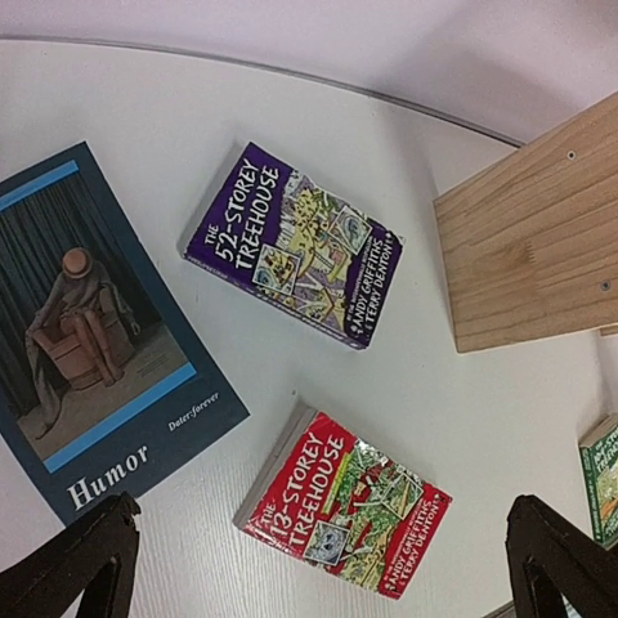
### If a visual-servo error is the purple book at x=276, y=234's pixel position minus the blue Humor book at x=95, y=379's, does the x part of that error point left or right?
Right

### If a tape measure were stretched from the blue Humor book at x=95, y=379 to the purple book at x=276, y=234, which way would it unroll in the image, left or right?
Right

